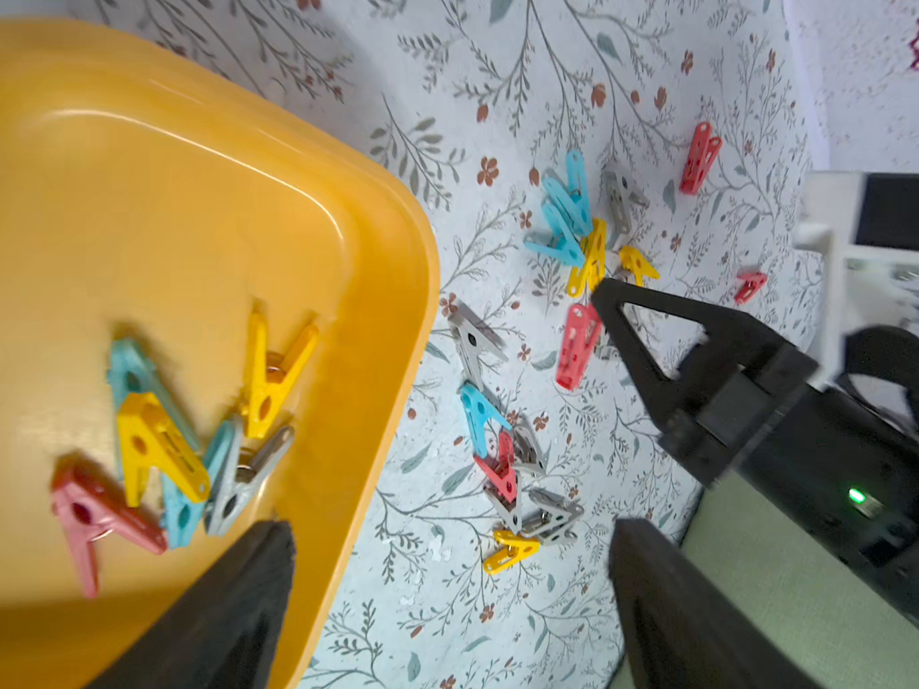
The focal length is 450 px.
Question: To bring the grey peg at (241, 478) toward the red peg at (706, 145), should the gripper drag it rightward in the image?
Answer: Yes

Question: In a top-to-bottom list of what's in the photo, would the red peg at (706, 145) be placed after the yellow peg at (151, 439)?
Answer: No

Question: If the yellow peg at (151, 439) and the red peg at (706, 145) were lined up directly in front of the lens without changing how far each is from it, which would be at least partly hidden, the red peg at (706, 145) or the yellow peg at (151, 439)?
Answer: The red peg

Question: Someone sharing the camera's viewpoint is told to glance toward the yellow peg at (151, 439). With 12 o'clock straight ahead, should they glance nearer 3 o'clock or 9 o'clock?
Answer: 9 o'clock

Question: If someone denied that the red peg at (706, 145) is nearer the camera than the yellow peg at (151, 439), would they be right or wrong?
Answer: Right

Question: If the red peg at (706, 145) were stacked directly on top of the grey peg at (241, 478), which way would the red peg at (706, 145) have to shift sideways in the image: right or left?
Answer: Left

